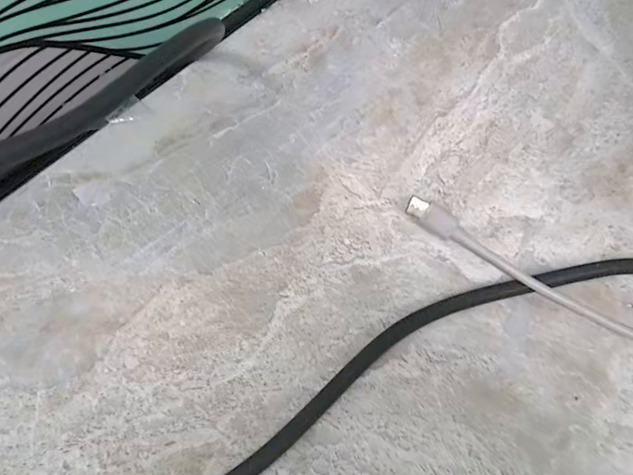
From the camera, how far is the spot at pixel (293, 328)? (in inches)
10.6 in.

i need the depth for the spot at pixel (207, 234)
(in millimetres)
294 mm.

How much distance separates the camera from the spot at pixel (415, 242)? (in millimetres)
299 mm.

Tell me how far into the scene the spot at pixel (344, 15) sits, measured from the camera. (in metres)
0.396 m.

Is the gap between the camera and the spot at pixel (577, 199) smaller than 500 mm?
Yep.

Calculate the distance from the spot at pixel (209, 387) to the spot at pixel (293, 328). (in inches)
1.7 in.

